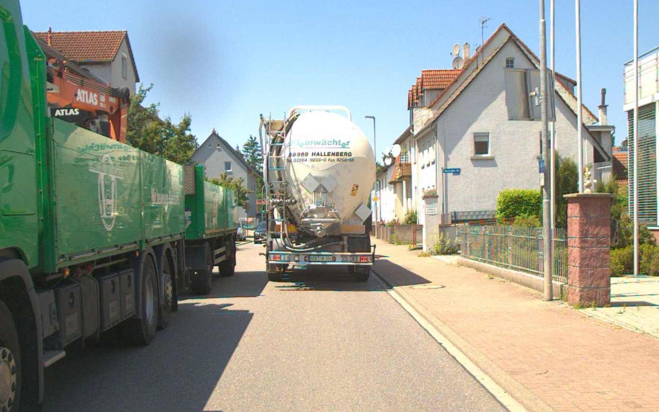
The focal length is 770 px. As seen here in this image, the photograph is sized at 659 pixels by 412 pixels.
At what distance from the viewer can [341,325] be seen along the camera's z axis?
1097 cm

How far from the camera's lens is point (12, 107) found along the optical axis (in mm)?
4511

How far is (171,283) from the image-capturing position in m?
11.1

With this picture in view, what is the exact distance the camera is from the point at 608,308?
1191 cm

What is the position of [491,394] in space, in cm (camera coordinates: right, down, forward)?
(142, 157, 668)

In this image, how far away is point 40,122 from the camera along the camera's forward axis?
5590 millimetres

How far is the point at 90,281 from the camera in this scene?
706cm

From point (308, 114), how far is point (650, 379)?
10.7m

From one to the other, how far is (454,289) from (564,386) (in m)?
8.70

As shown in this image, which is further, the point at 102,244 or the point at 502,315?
the point at 502,315

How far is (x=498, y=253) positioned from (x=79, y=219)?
551 inches

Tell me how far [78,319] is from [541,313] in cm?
750

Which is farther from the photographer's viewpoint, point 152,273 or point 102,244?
point 152,273

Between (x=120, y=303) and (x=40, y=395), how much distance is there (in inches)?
101

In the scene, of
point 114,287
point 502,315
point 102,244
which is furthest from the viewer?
point 502,315

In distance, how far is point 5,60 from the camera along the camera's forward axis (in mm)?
4991

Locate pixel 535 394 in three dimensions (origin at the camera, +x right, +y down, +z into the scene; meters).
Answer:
(1.77, 1.54, 6.59)

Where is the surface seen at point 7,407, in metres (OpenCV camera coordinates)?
(-2.10, 1.25, 4.96)

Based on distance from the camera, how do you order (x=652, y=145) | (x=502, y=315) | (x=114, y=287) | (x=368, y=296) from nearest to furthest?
(x=114, y=287) → (x=502, y=315) → (x=368, y=296) → (x=652, y=145)

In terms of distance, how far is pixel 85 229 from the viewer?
6437 mm

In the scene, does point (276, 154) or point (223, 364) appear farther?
point (276, 154)

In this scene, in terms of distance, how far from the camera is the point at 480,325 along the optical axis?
10.6 metres

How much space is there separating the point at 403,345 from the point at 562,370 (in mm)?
2285
